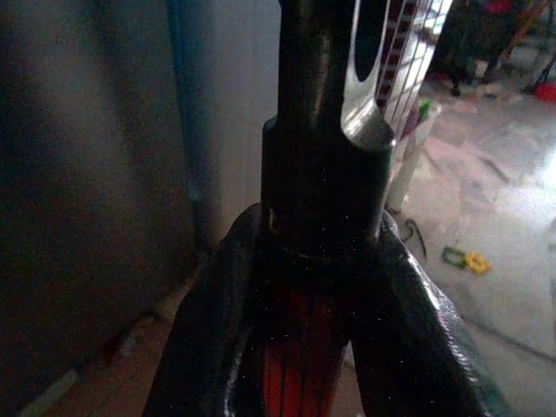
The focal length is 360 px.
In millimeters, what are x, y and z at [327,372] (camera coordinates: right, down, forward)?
(12, 42, 89)

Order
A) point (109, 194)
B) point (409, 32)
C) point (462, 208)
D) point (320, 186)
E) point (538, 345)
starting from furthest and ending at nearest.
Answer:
point (462, 208) → point (538, 345) → point (109, 194) → point (409, 32) → point (320, 186)

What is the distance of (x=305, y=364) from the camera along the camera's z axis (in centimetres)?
8.4

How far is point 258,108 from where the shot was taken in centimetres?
65.2

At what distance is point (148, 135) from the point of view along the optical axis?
615mm

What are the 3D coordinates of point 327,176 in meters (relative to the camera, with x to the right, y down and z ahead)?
(0.008, -0.005, 0.060)

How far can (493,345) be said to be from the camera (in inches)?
35.31

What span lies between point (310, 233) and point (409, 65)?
520 millimetres

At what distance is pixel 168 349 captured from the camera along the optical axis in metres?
0.063

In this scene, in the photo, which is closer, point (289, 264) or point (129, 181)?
point (289, 264)

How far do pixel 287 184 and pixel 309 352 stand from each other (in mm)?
42

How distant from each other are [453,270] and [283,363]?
1136mm

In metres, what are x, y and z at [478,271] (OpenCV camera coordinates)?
(0.610, 0.199, 1.081)

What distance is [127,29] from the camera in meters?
0.505

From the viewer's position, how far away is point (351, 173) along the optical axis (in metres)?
0.060

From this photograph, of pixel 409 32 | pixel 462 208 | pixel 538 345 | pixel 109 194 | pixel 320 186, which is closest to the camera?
pixel 320 186

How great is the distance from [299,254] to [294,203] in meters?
0.011

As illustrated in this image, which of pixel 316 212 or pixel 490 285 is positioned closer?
pixel 316 212

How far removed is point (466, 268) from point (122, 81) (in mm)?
1057

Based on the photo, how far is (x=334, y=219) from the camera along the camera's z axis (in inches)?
2.48

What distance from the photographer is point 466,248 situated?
45.48 inches

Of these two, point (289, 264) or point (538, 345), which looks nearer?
point (289, 264)

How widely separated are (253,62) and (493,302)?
92.1 cm
